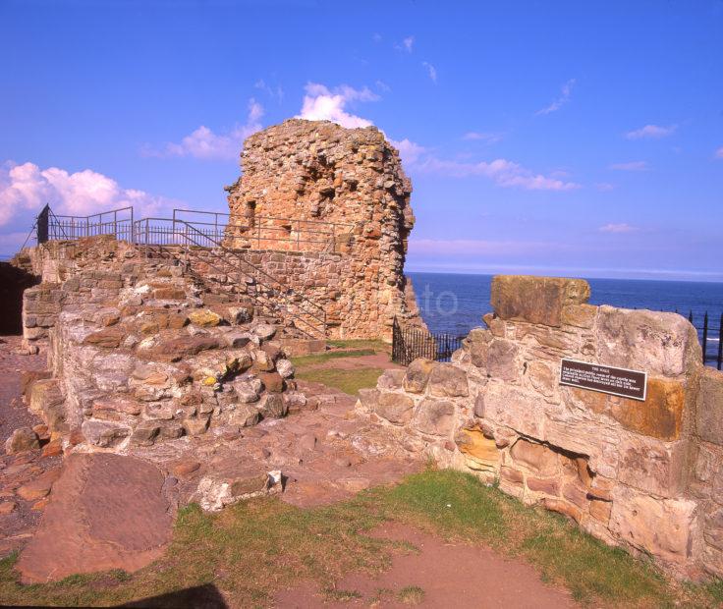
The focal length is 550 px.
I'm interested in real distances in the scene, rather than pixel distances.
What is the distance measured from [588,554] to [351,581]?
199 cm

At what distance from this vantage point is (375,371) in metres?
13.2

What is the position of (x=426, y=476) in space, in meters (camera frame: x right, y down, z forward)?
(0.73, 1.92, 6.08)

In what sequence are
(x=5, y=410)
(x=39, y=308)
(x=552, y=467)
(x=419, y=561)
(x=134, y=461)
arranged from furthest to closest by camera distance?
1. (x=39, y=308)
2. (x=5, y=410)
3. (x=134, y=461)
4. (x=552, y=467)
5. (x=419, y=561)

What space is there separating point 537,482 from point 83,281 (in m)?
14.6

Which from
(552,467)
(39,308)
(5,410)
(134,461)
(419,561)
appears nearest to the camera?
(419,561)

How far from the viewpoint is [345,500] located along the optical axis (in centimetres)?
553

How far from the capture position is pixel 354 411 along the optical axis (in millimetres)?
7871

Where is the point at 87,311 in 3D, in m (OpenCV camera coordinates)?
(-4.82, 0.13, 9.62)

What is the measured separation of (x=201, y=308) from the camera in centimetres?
959

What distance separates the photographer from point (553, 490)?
17.2ft

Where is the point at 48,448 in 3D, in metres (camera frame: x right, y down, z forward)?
(-4.30, 1.98, 7.50)

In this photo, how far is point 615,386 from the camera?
15.1ft

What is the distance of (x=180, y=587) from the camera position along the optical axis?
153 inches

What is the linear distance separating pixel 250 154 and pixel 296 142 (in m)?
2.82

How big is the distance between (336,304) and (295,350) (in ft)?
14.5

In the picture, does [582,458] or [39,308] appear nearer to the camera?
[582,458]

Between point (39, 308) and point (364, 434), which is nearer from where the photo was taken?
point (364, 434)

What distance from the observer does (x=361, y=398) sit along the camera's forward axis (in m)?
7.75

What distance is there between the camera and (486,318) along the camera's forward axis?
6.11m

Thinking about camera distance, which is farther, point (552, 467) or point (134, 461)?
point (134, 461)

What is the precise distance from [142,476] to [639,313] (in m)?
5.13

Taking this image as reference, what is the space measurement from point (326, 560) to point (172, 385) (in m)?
3.99
